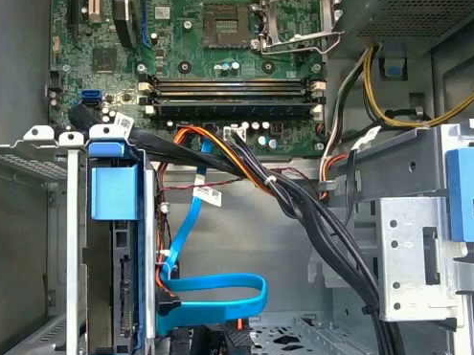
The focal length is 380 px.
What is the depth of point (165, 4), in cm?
34.3
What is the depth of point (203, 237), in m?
0.348
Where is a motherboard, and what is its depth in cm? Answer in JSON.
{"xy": [157, 43], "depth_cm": 33.7}
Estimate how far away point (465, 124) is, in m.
0.187
